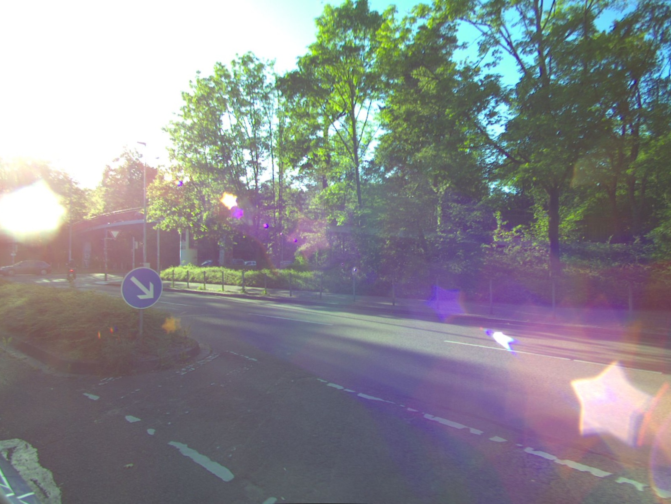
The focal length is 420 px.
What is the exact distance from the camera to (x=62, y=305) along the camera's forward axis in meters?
7.32

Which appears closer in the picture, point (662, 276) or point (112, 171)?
point (662, 276)

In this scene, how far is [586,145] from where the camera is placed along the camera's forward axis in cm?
1091

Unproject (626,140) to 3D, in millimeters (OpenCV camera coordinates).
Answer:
(6928, -2584, 10168)

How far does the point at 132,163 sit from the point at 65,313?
75.6 meters

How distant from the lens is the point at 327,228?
90.6 ft

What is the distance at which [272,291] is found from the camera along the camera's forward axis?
19751mm

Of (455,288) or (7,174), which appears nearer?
(455,288)

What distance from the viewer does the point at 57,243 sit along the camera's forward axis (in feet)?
207

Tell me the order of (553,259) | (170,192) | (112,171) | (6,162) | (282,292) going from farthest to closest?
(112,171) → (6,162) → (170,192) → (282,292) → (553,259)

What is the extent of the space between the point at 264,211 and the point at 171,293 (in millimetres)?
8745

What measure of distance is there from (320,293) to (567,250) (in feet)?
33.1

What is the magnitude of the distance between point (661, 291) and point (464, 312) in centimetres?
556

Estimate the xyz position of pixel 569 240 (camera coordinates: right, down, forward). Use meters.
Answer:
(9.45, -0.46, 17.22)

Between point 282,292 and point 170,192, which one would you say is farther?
point 170,192

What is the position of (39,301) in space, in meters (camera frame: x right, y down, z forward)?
(-5.66, 0.92, 7.82)

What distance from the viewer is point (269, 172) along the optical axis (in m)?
27.1

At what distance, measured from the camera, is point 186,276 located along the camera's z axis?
89.2 feet

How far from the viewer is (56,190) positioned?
56492 millimetres

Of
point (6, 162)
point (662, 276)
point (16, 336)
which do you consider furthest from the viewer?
point (6, 162)

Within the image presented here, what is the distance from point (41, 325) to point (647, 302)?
48.1 ft

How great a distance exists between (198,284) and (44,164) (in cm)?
3727

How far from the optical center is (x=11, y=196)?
49249 millimetres
